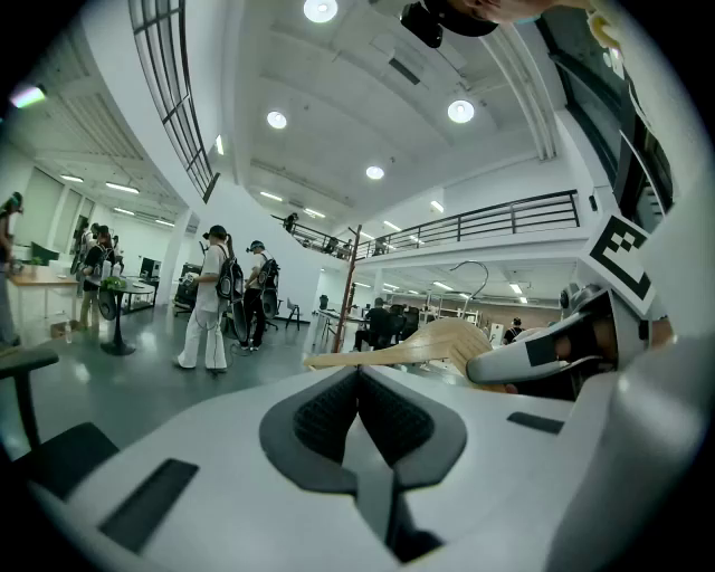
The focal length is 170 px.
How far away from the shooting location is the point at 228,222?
4.017 meters

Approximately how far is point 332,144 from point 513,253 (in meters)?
6.032

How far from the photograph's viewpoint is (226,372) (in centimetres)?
158.5

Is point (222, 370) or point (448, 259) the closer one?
point (222, 370)

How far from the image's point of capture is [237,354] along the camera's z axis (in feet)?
6.967

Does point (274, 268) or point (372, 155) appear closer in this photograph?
point (274, 268)

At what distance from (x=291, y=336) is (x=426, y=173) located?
265.74 inches

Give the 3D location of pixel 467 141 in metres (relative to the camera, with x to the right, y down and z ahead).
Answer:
(3.202, -4.105, 3.470)

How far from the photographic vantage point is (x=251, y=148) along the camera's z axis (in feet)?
15.792

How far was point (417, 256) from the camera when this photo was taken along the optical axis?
185.89 inches

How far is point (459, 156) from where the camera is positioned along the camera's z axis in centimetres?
407.4

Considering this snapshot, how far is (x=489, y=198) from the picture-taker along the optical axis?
369.0 centimetres

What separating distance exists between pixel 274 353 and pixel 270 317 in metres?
0.628

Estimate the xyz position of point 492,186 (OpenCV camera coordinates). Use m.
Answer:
(3.856, -2.780, 3.638)

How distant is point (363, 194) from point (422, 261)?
4.398 meters

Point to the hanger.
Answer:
(409, 346)

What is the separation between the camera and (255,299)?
8.096 ft

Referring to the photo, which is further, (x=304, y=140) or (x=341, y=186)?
(x=341, y=186)
